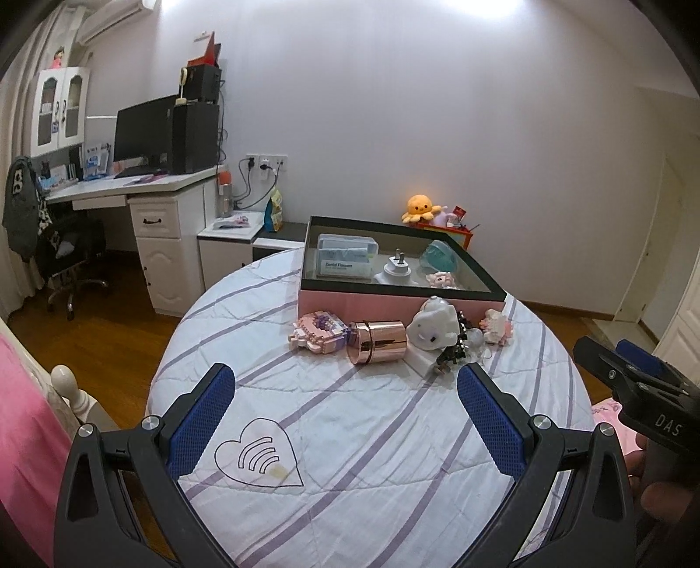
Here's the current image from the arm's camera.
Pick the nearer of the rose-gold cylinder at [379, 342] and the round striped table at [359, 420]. The round striped table
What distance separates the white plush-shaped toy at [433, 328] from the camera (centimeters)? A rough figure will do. 26 centimeters
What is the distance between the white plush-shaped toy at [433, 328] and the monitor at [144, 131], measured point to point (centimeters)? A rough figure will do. 178 centimeters
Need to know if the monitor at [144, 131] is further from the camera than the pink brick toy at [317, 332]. Yep
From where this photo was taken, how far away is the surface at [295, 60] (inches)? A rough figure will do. 41 inches
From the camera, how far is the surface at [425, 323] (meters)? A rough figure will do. 0.27 meters
